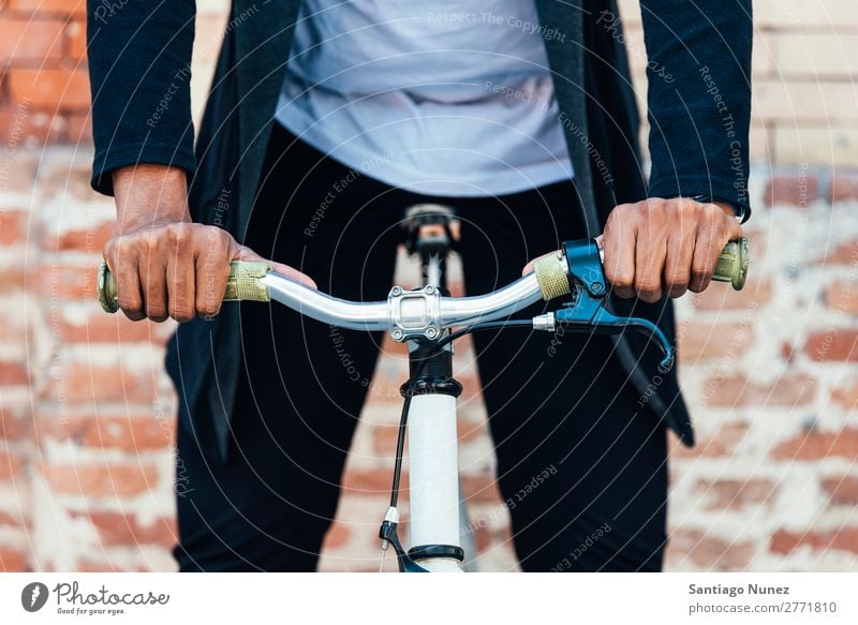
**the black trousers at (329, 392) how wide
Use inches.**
around 14.7 inches

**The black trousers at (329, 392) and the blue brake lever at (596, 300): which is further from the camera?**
the black trousers

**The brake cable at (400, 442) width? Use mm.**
around 6 millimetres

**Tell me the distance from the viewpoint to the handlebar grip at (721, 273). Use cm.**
around 139.4 centimetres

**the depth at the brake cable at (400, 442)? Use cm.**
around 145.5 centimetres

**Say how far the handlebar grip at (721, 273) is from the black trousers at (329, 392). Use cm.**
around 49.3 centimetres

